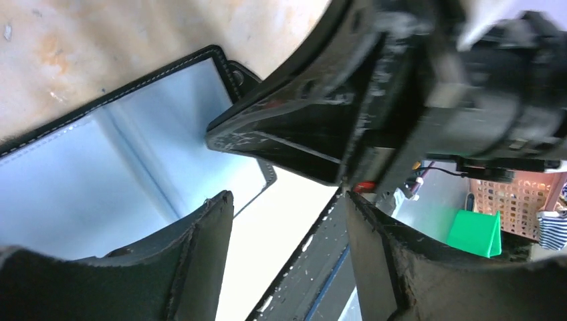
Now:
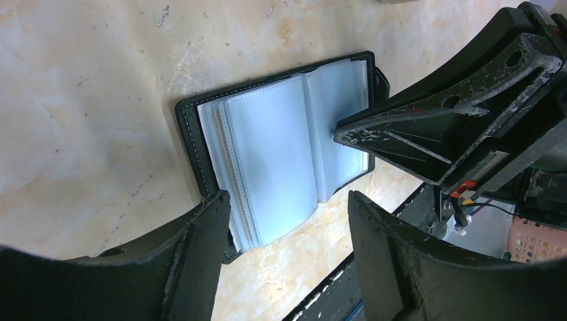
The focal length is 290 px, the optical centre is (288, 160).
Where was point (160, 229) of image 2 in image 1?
on the gripper
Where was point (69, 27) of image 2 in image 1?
out of view
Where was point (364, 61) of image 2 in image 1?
[210, 59]
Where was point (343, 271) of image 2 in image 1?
[272, 297]
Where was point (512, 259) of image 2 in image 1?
[475, 200]
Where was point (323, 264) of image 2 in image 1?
[242, 301]
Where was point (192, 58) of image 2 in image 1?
out of view
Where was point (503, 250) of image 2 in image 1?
[466, 192]
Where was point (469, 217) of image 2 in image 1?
[420, 179]
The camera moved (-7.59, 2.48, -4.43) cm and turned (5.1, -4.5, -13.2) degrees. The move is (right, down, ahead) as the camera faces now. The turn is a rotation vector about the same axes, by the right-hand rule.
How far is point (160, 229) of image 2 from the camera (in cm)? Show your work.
Match in image 1: it moves with the camera, so can't triangulate
Depth ≈ 9.4 cm
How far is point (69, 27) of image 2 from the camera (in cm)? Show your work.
Match in image 1: out of view, so can't triangulate
Depth ≈ 11.2 cm
